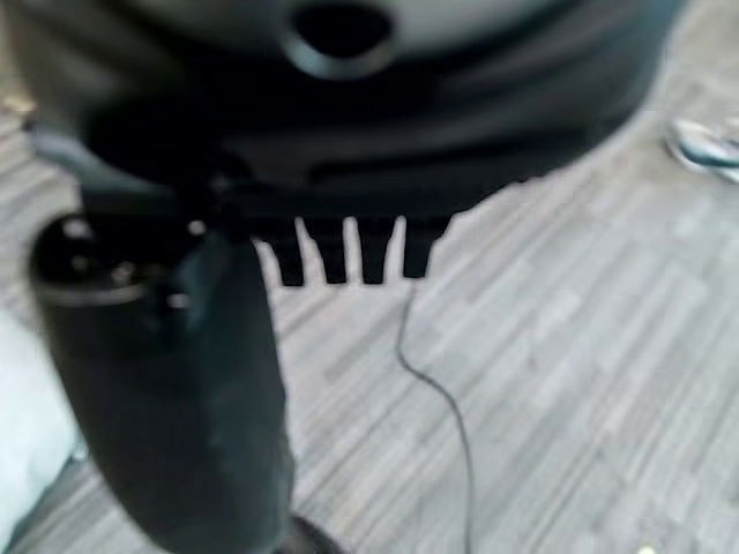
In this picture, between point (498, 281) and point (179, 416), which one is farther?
point (498, 281)

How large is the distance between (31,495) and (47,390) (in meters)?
0.142

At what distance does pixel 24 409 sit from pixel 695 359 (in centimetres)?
123.1

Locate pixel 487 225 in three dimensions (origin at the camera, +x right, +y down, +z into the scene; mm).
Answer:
(298, -158, 872)

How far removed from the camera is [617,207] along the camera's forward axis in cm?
91.2

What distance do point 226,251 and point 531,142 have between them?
66 mm

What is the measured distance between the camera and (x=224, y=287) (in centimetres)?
8.1

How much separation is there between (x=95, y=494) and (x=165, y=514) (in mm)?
613

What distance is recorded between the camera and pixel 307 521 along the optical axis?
537 mm

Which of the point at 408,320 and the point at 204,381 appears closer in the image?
the point at 204,381

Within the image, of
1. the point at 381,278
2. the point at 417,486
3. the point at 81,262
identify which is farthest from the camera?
the point at 417,486

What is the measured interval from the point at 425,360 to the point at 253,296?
0.644 meters

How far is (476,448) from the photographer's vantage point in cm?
62.9

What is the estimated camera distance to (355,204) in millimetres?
67

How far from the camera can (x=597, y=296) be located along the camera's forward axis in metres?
0.809

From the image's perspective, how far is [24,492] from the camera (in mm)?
464

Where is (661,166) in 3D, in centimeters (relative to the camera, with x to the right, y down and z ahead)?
(81.7, -34.1, 97.1)

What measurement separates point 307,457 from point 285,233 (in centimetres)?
58.6

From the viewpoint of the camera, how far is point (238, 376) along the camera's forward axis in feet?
0.295

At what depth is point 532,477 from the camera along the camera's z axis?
61.6 cm

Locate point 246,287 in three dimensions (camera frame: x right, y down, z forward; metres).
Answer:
(-0.032, 0.000, 0.090)

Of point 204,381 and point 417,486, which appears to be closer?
point 204,381

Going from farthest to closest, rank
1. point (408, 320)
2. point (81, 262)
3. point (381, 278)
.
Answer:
point (408, 320), point (381, 278), point (81, 262)
